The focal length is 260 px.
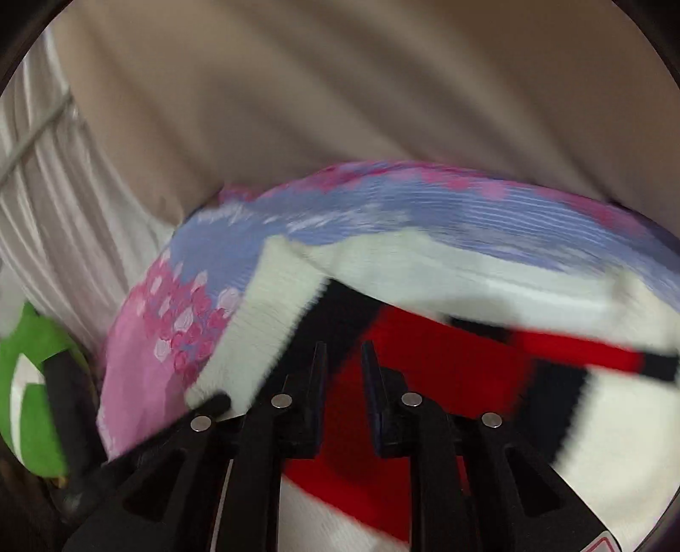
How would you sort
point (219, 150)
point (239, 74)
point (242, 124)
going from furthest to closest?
point (219, 150), point (242, 124), point (239, 74)

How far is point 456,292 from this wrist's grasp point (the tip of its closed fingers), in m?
0.13

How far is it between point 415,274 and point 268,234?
244 millimetres

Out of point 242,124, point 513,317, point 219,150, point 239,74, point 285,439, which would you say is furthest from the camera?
point 219,150

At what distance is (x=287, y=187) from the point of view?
47.9cm

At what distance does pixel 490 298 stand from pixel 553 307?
2.37 inches

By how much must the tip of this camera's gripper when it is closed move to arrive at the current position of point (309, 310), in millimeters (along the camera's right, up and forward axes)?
(-32, 13, 126)

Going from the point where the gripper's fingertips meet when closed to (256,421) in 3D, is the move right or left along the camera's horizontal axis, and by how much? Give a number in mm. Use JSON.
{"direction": "left", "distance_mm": 26}

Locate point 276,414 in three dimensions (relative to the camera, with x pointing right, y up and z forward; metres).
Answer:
(-0.019, -0.038, 0.071)

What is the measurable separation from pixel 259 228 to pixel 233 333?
19.9cm

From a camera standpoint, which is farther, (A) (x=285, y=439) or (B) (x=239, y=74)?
(B) (x=239, y=74)

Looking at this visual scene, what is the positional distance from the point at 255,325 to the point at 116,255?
0.45 meters

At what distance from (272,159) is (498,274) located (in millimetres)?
405

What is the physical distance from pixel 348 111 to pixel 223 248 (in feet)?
0.98

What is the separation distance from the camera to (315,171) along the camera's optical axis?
0.43 meters

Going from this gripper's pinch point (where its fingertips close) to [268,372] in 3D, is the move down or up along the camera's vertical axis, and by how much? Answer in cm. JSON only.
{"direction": "down", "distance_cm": 4.4}

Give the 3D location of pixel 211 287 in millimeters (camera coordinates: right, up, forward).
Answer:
(-199, -2, 371)

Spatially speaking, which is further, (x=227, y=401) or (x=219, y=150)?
(x=219, y=150)

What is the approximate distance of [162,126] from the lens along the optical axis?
358 mm

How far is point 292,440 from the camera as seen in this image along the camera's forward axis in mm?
67

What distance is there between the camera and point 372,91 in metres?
0.24

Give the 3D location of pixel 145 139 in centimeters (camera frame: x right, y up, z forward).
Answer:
(-39.4, 29.8, 35.6)

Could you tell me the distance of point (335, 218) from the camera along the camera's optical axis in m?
0.35

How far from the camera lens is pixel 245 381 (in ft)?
0.77

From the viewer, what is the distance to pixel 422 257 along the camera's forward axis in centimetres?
24.2

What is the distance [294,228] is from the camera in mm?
369

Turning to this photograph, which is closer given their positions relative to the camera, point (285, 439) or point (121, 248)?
point (285, 439)
